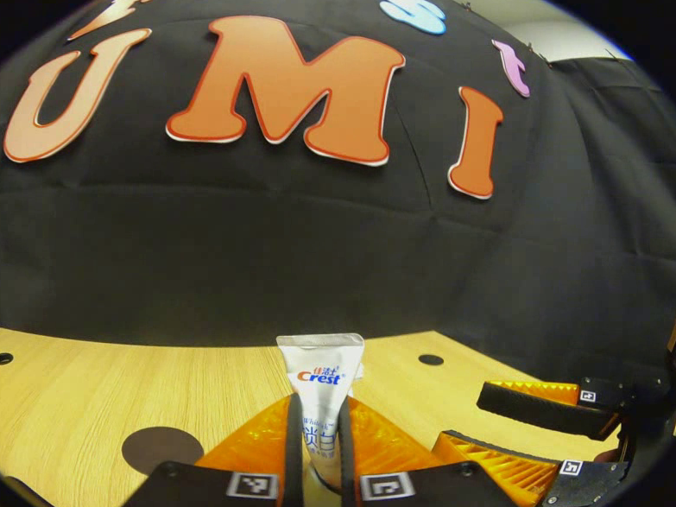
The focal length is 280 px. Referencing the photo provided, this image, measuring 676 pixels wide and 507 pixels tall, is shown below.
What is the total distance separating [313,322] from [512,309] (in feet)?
2.116

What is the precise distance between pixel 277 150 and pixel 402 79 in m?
0.323

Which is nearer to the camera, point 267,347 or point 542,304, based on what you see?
point 267,347

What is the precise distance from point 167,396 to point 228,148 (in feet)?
1.396

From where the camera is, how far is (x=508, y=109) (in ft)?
1.958

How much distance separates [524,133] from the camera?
650mm

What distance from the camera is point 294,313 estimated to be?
502mm

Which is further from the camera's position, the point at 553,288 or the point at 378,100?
the point at 553,288

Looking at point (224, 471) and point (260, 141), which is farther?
point (260, 141)

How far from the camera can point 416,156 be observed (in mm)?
514

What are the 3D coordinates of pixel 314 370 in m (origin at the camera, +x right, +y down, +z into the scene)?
(-0.012, 0.069, 0.133)

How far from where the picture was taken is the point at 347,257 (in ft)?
1.695

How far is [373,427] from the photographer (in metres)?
0.095

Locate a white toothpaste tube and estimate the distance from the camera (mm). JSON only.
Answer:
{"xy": [319, 381], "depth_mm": 128}

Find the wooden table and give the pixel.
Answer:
(60, 394)

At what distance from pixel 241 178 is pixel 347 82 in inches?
10.96

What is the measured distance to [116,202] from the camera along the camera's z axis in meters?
0.319

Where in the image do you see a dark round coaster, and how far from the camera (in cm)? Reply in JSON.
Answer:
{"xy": [161, 448], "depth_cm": 18.4}

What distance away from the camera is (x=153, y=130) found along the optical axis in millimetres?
314

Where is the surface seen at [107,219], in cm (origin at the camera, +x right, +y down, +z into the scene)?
(-35.4, -7.3, 31.8)
